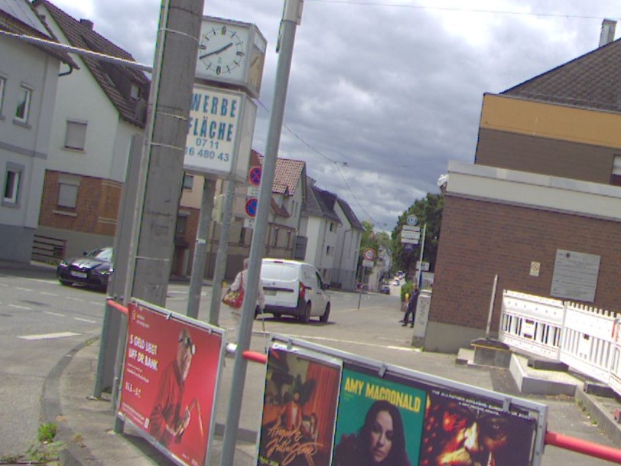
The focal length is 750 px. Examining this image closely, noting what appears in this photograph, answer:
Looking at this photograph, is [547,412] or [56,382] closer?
[56,382]

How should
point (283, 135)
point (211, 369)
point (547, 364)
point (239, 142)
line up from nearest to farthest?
point (283, 135) → point (211, 369) → point (547, 364) → point (239, 142)

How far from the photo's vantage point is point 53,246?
40.2 meters

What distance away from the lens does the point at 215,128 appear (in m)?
12.9

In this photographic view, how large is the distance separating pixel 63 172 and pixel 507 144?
21.8m

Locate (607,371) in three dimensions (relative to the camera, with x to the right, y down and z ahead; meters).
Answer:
(4.20, 1.88, 10.06)

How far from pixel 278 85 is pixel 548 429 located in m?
5.53

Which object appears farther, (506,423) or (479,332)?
(479,332)

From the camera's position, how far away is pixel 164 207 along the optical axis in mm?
7330

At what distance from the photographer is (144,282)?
7288mm

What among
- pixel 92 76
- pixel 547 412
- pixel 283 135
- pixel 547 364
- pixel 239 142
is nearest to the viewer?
pixel 283 135

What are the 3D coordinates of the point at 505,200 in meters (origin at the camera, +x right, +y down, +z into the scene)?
(4.43, -0.73, 16.79)

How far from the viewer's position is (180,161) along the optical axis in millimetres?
7401

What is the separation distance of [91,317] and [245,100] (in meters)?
6.67

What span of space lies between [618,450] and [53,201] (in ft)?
120

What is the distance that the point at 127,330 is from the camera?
7216 mm

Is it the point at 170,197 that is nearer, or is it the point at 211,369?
the point at 211,369

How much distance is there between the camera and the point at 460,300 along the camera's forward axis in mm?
16895

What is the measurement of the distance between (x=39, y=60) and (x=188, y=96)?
28.0 meters

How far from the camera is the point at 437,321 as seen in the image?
669 inches

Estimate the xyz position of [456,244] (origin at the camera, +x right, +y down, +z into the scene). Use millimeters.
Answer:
(3352, 241, 16998)

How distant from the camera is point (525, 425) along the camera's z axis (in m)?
8.36

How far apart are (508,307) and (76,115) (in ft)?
102
